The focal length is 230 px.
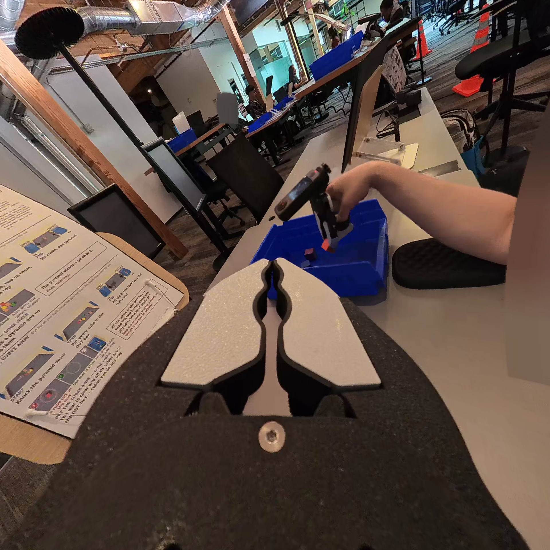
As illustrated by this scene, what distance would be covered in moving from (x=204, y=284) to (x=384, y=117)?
1999 mm

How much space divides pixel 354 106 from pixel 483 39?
123.26 inches

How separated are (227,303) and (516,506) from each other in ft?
1.14

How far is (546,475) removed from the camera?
222 mm

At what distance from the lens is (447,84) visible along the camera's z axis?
3148 mm

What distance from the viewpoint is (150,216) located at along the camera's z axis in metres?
2.90

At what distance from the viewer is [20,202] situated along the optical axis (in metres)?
0.42

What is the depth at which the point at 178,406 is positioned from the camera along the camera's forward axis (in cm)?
5.8

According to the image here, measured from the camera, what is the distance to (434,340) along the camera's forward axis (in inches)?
13.91

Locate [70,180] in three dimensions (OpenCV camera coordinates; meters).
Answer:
(-3.317, -1.534, 3.750)

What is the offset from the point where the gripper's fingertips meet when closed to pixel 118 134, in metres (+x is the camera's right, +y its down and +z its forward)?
(-3.072, -2.756, 4.394)

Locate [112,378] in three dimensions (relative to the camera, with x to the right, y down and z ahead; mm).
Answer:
(-45, 29, 64)

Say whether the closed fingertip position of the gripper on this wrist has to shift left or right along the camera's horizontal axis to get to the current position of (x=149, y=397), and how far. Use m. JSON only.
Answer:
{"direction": "left", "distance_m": 0.032}

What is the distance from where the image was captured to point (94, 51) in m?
4.14

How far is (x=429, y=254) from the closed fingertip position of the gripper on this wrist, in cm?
42.8

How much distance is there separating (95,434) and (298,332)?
5.8cm

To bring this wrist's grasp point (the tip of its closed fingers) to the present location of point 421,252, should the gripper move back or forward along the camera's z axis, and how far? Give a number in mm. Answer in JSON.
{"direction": "forward", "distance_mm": 316}

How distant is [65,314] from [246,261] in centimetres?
50.2

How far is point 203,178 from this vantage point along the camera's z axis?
3.06 m

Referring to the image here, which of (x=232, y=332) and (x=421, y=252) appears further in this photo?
(x=421, y=252)

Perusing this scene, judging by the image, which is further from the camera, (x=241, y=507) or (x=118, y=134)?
(x=118, y=134)

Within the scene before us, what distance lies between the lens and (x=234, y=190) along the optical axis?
1296 mm

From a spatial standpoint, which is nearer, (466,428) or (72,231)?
(466,428)

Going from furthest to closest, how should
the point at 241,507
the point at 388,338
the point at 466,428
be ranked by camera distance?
1. the point at 466,428
2. the point at 388,338
3. the point at 241,507

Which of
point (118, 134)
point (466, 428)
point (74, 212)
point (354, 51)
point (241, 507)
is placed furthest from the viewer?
point (118, 134)

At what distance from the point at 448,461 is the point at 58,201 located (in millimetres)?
4600

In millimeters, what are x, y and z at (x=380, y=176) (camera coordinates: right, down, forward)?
(186, -173, 406)
